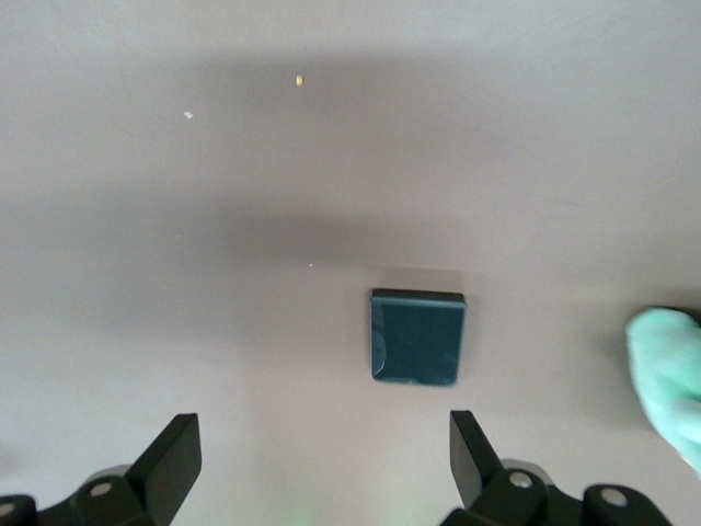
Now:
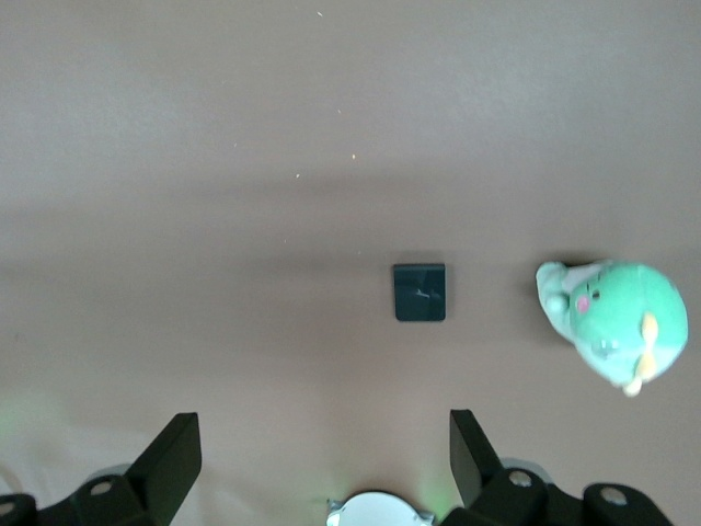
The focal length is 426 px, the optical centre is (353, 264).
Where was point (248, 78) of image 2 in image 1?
out of view
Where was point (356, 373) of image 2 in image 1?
[307, 437]
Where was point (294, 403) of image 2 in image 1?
[216, 465]
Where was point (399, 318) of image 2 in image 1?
[377, 376]
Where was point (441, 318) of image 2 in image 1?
[451, 381]
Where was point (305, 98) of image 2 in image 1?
out of view
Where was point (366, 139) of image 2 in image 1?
[324, 42]
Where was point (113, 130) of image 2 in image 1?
out of view
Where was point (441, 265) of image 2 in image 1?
[458, 297]
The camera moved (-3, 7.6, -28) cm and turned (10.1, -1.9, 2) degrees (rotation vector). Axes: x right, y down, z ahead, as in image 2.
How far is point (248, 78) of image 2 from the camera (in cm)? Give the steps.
Match in image 1: out of view, so can't triangulate
Depth by eye ~ 56.3 cm
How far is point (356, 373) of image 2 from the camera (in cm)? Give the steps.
Match in image 1: (307, 437)
Lens distortion: small
Without the rotation = (307, 437) rotated by (-10.1, 1.9, -2) degrees = (326, 533)
Shift in y = 533 - 373 = 160 px
Pixels from centre = 533 - 264 = 269 px
Depth = (focal length * move down - pixels from centre * move ahead) / shift = (426 * 7.6 - 269 * (-28)) / 160 = (3237.6 - (-7532)) / 160 = 10769.6 / 160 = 67.3 cm
